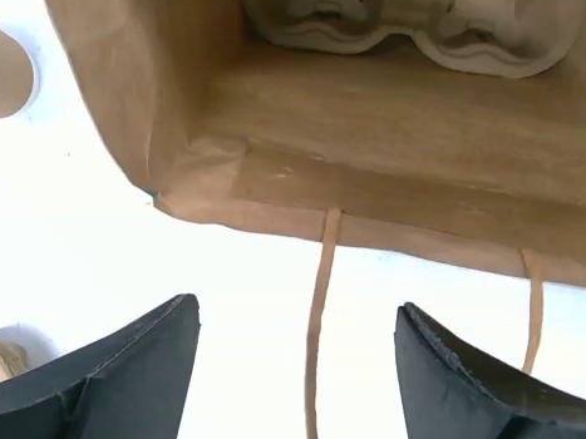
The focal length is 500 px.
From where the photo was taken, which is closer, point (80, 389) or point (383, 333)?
point (80, 389)

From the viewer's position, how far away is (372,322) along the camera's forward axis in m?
0.40

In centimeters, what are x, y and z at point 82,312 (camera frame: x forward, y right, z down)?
(41.6, -17.7, 7.9)

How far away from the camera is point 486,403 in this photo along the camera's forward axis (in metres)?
0.07

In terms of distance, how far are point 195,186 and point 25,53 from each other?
11.22 inches

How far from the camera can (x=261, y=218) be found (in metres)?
0.18

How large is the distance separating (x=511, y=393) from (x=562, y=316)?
0.36 m

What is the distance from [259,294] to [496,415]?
0.34 metres

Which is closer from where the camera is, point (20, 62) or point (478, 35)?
point (478, 35)

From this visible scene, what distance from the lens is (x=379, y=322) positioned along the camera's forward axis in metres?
0.40

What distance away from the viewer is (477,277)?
15.20 inches

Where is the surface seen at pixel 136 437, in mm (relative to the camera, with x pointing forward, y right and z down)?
(99, -32, 45)

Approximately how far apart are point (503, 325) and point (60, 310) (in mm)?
367

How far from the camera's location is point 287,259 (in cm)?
39.8

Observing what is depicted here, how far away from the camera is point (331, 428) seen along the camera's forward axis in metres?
0.40

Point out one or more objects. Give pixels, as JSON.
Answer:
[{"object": "pulp cup carrier", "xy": [414, 10]}]

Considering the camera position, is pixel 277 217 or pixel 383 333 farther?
pixel 383 333

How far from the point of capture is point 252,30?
12.92 inches
